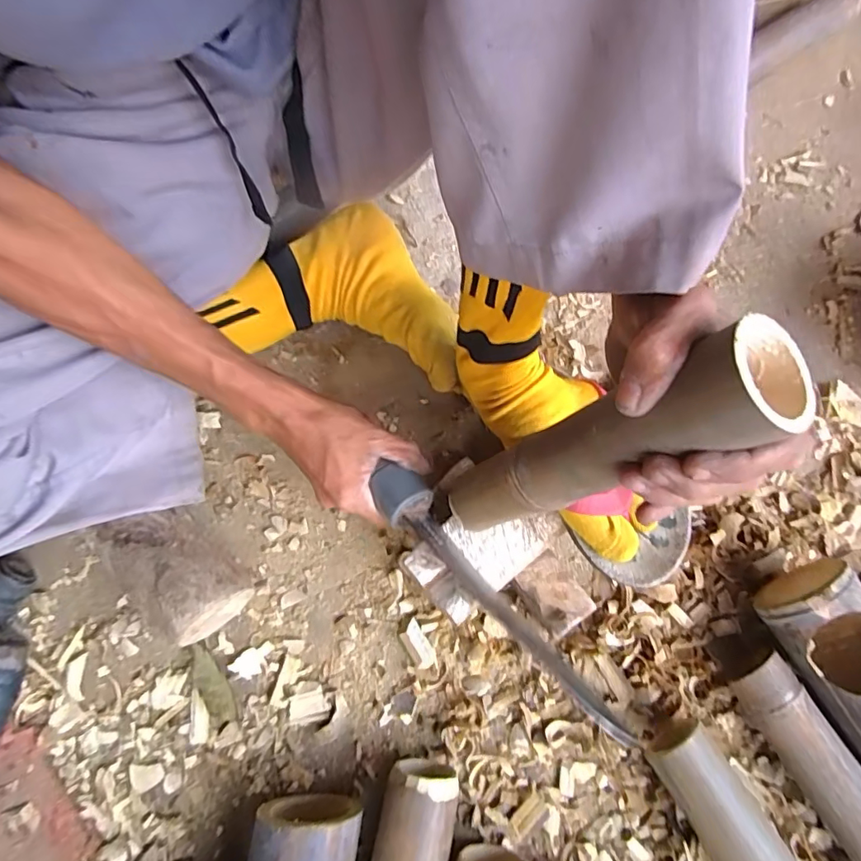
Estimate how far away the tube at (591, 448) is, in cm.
29.0
